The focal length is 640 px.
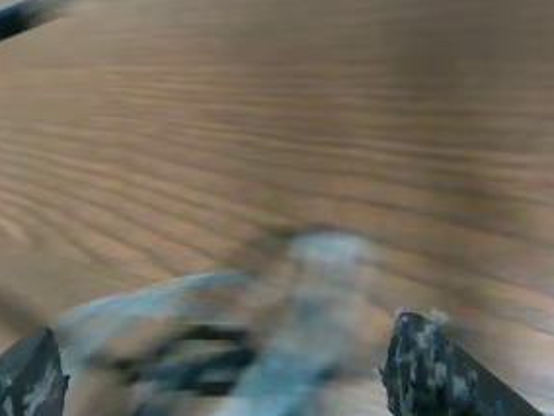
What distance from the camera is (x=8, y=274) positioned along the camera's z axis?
49.2 centimetres

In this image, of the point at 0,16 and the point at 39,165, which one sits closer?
the point at 39,165

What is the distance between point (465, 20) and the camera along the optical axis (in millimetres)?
293

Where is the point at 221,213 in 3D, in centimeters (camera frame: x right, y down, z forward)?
(-3.3, 0.3, 36.6)

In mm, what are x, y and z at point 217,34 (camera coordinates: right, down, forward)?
(-37, -108, 386)

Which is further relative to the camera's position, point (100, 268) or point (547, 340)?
point (100, 268)

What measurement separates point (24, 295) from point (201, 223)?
189 mm

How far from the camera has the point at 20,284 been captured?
0.48m

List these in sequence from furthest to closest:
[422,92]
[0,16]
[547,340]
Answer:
[0,16] → [422,92] → [547,340]

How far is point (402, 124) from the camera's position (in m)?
0.30

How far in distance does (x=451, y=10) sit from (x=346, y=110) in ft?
0.22

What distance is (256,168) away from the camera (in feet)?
1.16

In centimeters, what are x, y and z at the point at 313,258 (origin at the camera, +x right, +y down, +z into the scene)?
(1.7, 2.5, 32.5)

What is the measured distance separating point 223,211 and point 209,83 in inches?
3.23

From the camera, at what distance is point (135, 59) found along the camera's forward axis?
43.1 cm

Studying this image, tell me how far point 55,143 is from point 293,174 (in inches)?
9.01

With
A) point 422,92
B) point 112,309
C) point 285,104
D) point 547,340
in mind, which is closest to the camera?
point 547,340

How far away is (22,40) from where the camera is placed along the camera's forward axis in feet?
1.74

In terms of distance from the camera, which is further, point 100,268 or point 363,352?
point 100,268

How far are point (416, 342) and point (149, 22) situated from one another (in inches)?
15.03

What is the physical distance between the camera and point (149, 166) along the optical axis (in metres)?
0.41

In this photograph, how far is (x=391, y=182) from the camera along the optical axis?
0.30 m

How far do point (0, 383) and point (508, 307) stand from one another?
232 mm
